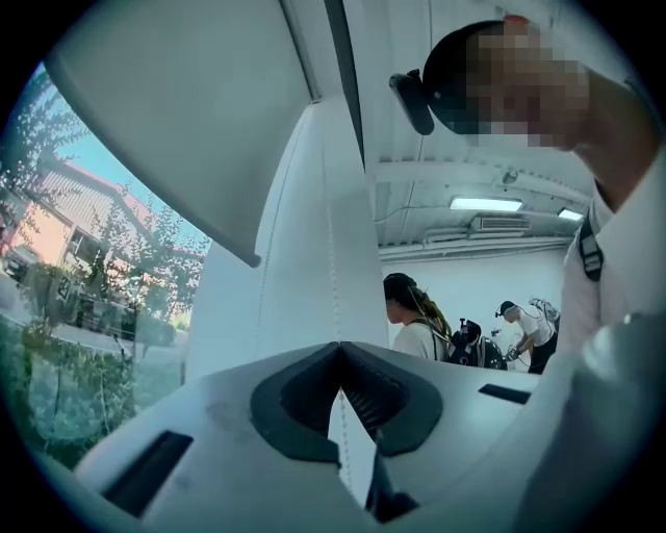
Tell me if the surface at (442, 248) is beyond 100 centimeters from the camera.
Yes
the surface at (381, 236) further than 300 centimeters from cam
No
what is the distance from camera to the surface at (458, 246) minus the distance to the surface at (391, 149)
86 centimeters farther.
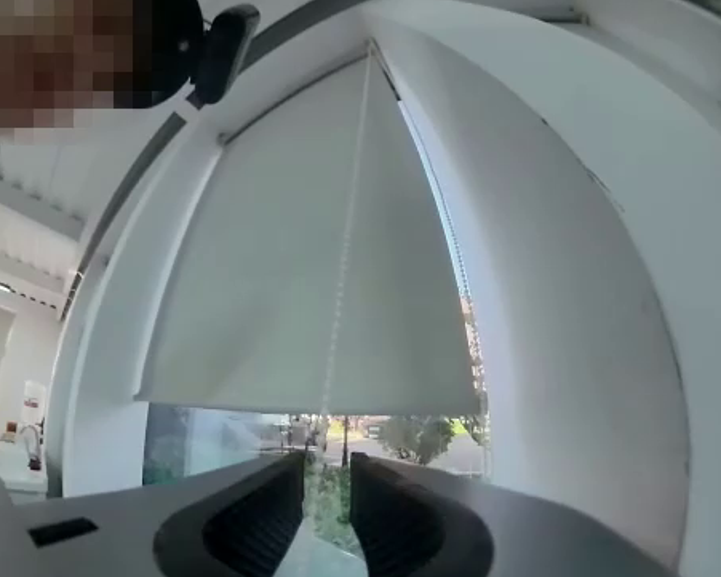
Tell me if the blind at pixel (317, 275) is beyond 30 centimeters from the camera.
Yes
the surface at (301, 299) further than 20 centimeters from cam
Yes
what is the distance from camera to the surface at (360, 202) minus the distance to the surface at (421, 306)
12 centimeters farther.
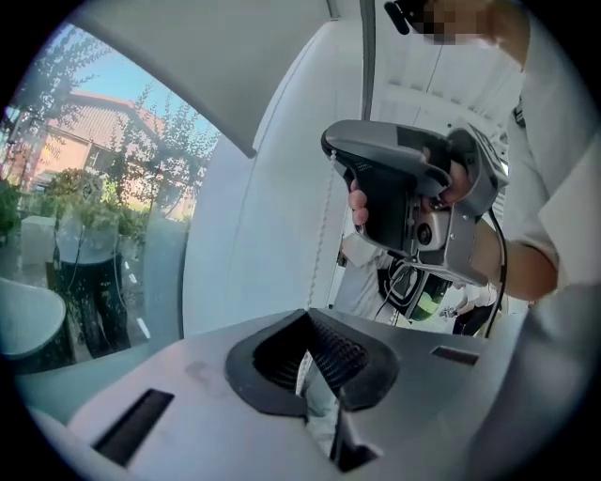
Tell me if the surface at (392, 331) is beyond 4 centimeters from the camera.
Yes
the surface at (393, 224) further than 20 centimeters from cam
No
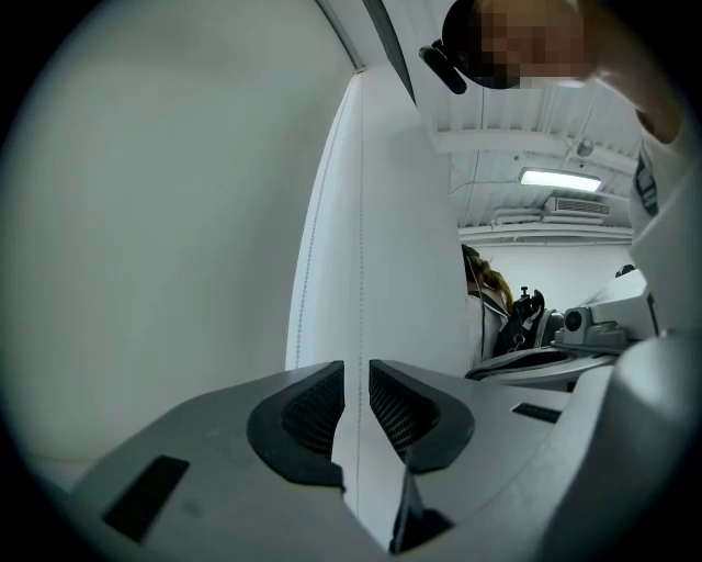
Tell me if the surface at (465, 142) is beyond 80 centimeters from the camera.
Yes
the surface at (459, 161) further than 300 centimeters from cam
No
